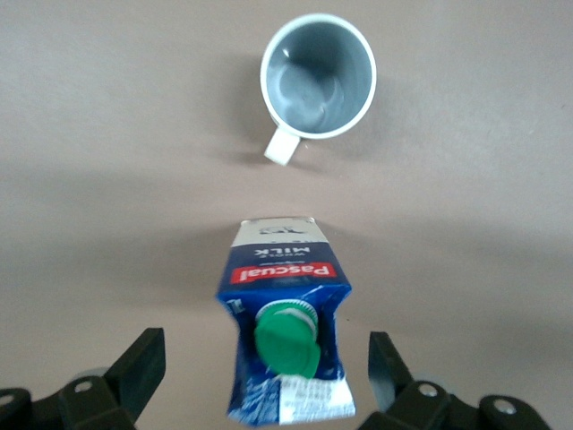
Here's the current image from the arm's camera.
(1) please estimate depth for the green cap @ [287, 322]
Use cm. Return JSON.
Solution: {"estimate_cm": 17.2}
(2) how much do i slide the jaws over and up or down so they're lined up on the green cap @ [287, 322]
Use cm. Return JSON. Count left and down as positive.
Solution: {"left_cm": -1.0, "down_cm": -1.0}
